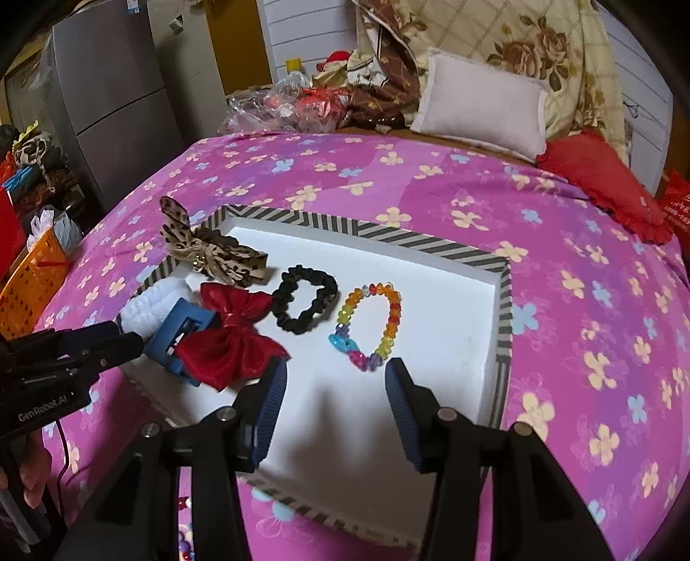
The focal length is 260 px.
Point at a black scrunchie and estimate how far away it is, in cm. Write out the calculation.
Position in the image: (296, 273)
Edge pixels: (276, 323), (321, 271)
Size in pixels = sqrt((321 - 276)**2 + (323 - 271)**2) = 69 px
Actual size ~ 6.1 cm
Depth = focal length * actual size / size in pixels = 260 * 6.1 / 69 = 23.0 cm
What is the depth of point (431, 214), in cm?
30.2
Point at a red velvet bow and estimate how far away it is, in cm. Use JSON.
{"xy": [216, 357], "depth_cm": 17.4}
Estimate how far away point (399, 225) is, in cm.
29.1
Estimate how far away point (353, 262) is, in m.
0.256
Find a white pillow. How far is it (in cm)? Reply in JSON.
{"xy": [478, 104], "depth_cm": 51.0}
